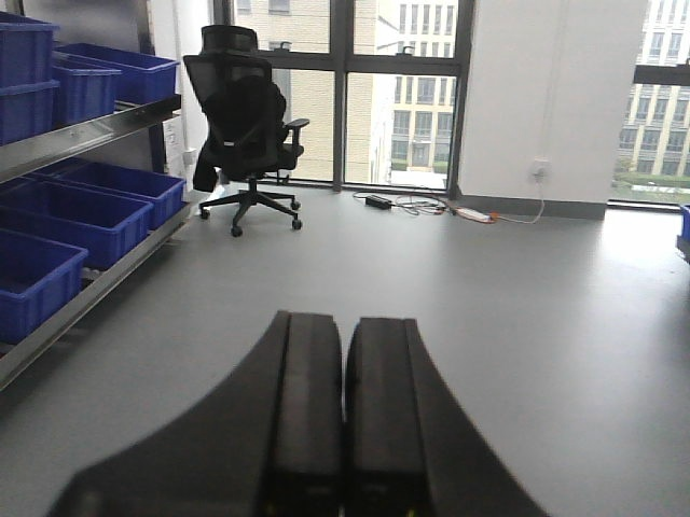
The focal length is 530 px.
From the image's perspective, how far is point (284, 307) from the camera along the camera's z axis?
7.015 ft

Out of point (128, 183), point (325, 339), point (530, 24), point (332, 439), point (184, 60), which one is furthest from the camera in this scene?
point (530, 24)

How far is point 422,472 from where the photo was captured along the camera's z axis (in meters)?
0.07

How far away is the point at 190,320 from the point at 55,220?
0.59m

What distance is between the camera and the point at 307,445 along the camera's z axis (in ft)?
0.26

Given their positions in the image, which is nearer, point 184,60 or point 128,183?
point 128,183

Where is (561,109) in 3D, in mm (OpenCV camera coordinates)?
(1348, -749, 3189)

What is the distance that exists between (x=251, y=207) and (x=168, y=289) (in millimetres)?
1150

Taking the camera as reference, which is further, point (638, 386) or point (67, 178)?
point (67, 178)

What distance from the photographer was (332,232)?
2972 mm

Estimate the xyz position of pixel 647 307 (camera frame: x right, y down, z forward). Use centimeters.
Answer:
(130.6, 30.2, 224.5)

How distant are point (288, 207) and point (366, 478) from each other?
10.584ft

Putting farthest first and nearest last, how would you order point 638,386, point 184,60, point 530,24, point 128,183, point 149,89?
point 530,24 > point 184,60 > point 128,183 > point 149,89 > point 638,386

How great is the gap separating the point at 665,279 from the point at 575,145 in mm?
1041

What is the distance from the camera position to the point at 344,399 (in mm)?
90

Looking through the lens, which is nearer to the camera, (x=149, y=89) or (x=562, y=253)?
(x=149, y=89)

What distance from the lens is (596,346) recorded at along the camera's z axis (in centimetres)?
194.8

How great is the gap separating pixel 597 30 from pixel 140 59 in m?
2.45

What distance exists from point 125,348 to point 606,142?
2.85 meters

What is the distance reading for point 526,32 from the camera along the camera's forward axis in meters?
3.11

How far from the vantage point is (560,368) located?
1.81m

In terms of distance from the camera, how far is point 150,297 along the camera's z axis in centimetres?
217.8

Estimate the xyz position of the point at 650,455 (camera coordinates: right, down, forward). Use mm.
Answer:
(850, 592, 1443)
